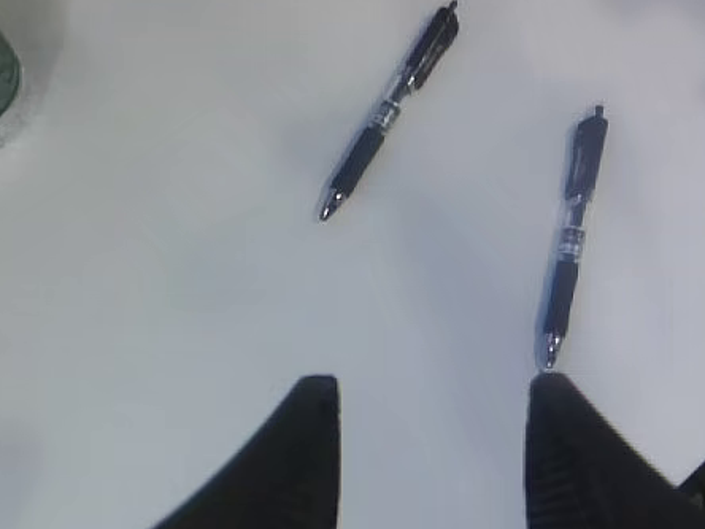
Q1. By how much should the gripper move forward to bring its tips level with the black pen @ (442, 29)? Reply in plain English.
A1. The approach-axis offset between the TCP and the black pen @ (442, 29) is 33 cm.

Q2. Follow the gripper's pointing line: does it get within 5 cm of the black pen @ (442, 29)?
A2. Yes.

